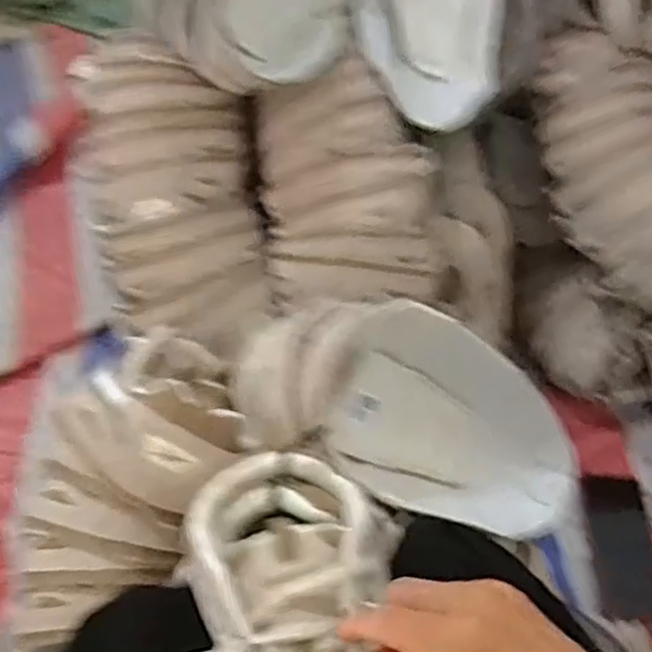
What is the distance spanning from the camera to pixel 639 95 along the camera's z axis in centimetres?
71.0

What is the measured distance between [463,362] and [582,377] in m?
0.30

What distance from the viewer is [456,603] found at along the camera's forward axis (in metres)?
0.31

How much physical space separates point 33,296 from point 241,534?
2.073ft

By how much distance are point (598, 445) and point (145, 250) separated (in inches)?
22.16

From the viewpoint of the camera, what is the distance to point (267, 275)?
0.72m

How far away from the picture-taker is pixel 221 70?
0.65m

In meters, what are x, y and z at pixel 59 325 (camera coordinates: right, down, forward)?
(-0.340, 0.000, 0.920)

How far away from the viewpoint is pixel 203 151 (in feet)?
2.39

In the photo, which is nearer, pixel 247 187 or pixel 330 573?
pixel 330 573

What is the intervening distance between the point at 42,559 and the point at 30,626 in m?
0.06

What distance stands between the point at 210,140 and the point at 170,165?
4.6 centimetres

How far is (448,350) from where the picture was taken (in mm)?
573

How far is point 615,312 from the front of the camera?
2.663 ft

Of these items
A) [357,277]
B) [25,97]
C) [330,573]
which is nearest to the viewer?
[330,573]

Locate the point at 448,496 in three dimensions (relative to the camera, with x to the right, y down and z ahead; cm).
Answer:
(10.0, 13.9, 58.5)

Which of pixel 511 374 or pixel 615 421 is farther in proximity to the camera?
pixel 615 421

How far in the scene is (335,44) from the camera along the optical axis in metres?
0.72

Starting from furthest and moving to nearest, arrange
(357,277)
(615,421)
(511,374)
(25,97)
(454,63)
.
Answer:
(25,97), (615,421), (454,63), (357,277), (511,374)

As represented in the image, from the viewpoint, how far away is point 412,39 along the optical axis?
777mm

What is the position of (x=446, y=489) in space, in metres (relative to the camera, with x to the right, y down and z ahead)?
(0.098, 0.134, 0.585)

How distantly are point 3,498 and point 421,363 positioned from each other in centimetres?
49.5

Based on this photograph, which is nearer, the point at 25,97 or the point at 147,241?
the point at 147,241
